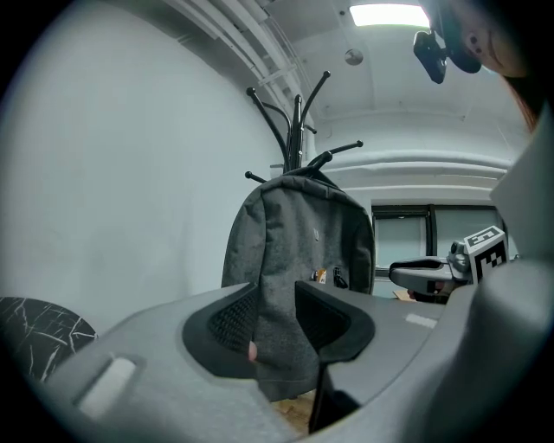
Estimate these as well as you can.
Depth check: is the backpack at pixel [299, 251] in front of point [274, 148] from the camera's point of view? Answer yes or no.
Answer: yes
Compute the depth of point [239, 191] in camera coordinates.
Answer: 109.0 cm
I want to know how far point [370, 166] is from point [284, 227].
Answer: 141.2 cm
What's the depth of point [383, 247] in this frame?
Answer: 145.9 cm
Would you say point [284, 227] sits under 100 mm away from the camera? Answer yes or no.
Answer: no
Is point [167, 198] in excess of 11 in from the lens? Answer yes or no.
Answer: yes
